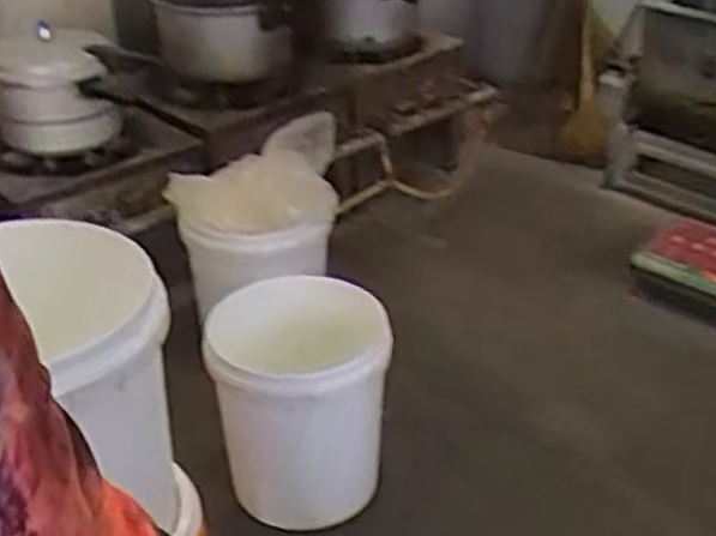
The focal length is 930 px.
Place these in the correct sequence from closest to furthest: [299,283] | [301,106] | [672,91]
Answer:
[299,283]
[301,106]
[672,91]

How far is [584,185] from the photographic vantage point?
2.78 m

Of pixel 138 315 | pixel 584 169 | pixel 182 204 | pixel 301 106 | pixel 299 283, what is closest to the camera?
pixel 138 315

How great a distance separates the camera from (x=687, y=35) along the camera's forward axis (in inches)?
94.36

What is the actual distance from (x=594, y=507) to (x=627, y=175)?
1.23 m

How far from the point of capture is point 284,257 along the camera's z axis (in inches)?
74.79

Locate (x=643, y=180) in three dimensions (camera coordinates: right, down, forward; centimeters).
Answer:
(83.1, -25.6, 269.0)

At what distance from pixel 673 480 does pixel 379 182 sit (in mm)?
969

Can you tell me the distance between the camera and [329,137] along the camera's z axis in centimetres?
191.9

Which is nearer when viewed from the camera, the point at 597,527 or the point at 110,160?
the point at 597,527

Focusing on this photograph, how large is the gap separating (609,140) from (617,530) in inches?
51.28

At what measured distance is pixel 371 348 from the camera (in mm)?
1513

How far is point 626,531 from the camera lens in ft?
5.64

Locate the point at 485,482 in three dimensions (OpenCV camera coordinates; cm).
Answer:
(25.7, 43.5, 186.5)

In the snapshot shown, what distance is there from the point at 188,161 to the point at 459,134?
0.98 meters

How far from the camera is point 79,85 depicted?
6.154ft

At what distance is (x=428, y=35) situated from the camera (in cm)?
232.2

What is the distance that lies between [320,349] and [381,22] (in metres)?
1.03

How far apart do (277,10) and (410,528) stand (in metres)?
1.12

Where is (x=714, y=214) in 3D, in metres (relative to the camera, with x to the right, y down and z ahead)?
(1.004, -0.153, 2.590)

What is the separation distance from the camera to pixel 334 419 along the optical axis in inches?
59.76

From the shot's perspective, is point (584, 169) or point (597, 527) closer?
point (597, 527)
